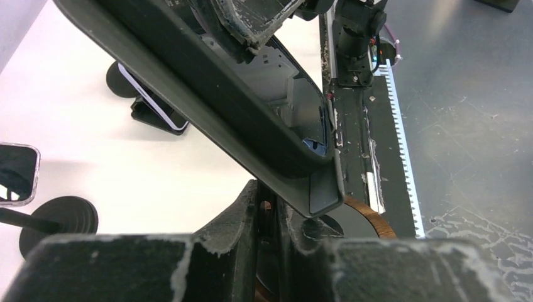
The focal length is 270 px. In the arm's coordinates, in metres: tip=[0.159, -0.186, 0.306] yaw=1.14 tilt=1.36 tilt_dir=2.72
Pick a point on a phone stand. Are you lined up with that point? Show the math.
Phone stand: at (65, 216)
Spot straight below the gripper: (267, 185)
Gap right in the picture ≈ -0.344 m
Gap up in the picture ≈ 0.056 m (measured in the arm's xy plane; from this camera angle, the point appears below the landing spot)
Picture right, in the arm's axes = (cos(yaw), sin(yaw)) = (cos(1.14), sin(1.14)) = (0.418, 0.909)
Picture up, in the arm's axes = (-sin(yaw), cos(yaw)) = (-0.909, 0.418)
Move = gap right × picture right + gap up × picture up = -0.344 × (0.418, 0.909) + 0.056 × (-0.909, 0.418) = (-0.195, -0.289) m
Target = tip + move = (0.159, -0.186) + (-0.195, -0.289) = (-0.036, -0.475) m
Length of the move = √((-0.195)² + (-0.289)²) = 0.349 m
Lined up (within 0.02 m)? 0.349 ≥ 0.02, so no
